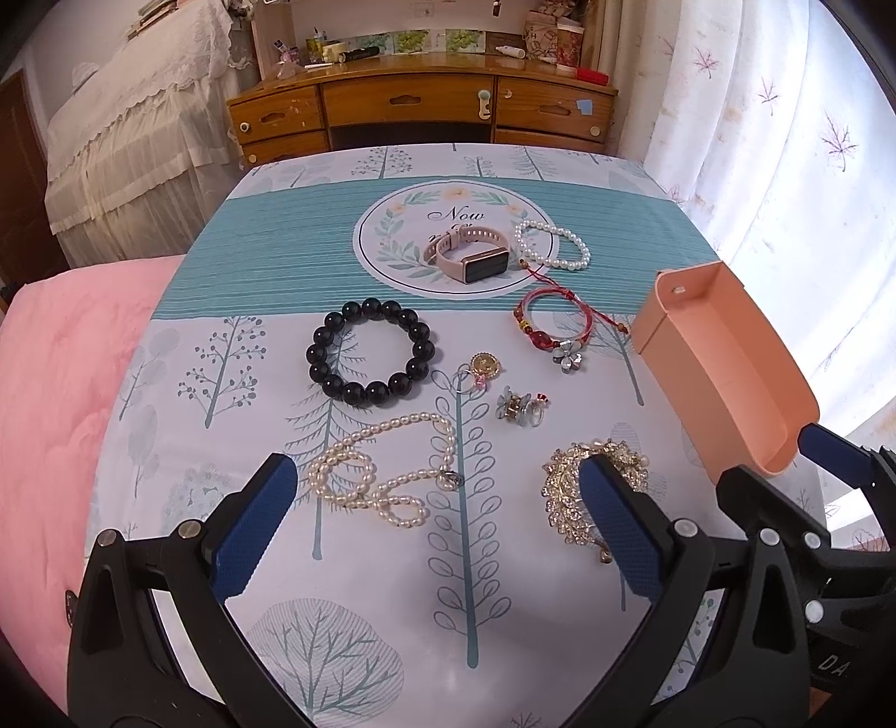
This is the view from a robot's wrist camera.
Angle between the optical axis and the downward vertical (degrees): 33
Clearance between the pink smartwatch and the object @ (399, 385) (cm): 5
